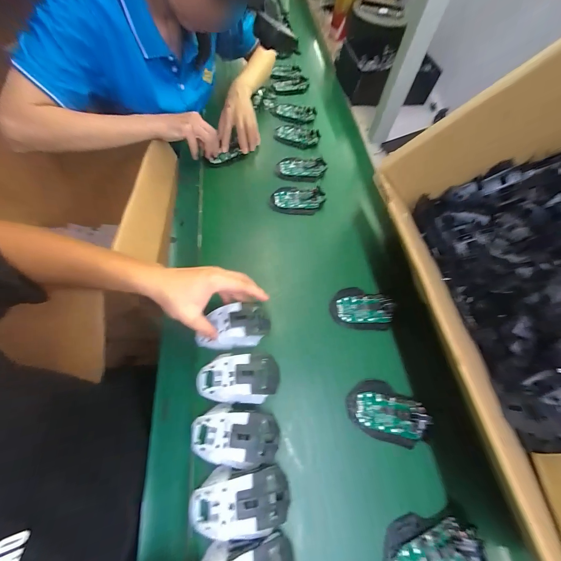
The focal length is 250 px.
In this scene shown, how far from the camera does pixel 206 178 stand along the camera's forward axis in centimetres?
58.5

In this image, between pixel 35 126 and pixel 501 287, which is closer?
pixel 501 287

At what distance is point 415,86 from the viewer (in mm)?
696

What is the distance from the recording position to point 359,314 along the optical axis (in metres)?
0.413

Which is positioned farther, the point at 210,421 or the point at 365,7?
the point at 365,7

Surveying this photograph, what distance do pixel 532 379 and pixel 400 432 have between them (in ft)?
0.579

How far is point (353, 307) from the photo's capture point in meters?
0.418

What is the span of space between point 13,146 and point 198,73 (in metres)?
0.398

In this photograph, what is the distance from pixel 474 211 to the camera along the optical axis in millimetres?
400

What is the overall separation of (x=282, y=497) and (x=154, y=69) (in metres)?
0.775

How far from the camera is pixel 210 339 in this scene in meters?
0.372

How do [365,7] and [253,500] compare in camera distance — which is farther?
[365,7]

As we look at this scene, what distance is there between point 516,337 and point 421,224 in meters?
0.199

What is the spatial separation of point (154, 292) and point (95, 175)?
2.587 feet

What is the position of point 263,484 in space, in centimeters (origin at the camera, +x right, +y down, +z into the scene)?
(-2.0, 23.9, 29.0)

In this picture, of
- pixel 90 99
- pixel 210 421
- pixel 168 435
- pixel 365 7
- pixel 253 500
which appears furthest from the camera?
pixel 365 7

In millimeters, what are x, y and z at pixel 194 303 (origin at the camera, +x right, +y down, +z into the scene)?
(-112, 30, 325)

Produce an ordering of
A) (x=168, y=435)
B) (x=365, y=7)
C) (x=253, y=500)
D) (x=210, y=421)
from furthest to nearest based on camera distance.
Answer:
(x=365, y=7), (x=168, y=435), (x=210, y=421), (x=253, y=500)

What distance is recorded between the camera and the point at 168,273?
0.331 metres

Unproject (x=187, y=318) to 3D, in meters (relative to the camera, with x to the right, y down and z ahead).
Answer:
(-0.122, 0.050, 0.326)

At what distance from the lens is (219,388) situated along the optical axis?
338 mm

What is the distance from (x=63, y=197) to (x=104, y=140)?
0.585 metres

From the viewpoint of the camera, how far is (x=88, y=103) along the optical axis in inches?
17.21
